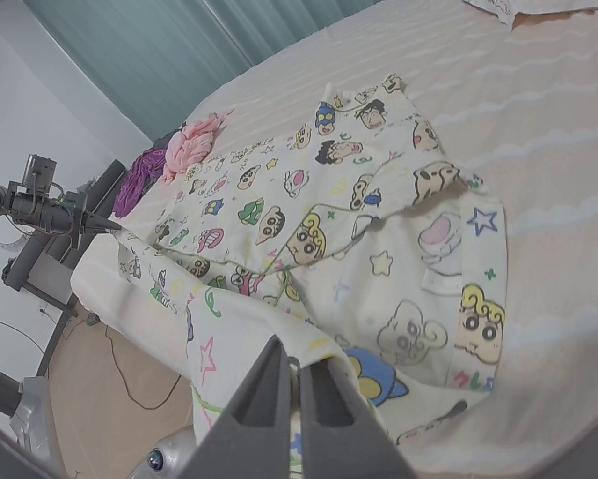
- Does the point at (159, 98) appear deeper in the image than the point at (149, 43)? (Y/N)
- Y
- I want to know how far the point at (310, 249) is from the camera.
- around 225 mm
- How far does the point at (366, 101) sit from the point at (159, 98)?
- around 2381 mm
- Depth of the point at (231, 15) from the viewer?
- around 1170 mm
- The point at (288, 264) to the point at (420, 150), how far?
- around 164 mm
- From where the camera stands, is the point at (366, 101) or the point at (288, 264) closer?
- the point at (288, 264)
